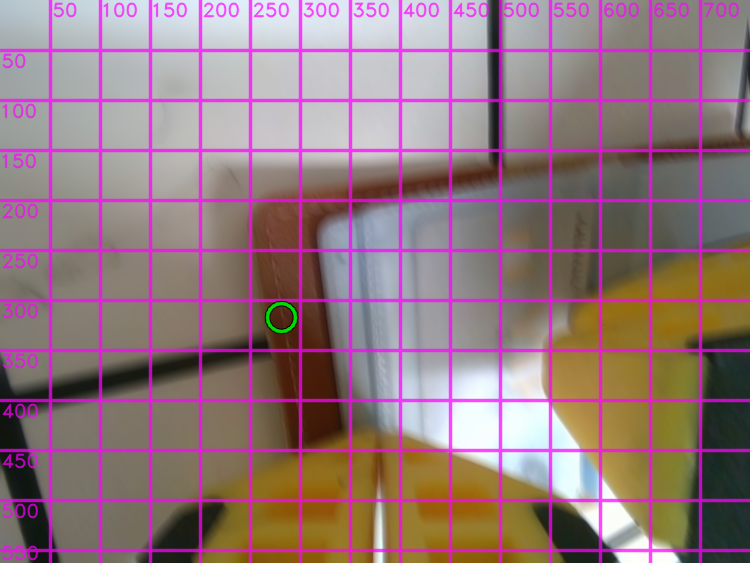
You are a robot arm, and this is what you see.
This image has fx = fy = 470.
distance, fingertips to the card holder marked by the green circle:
0.04 metres
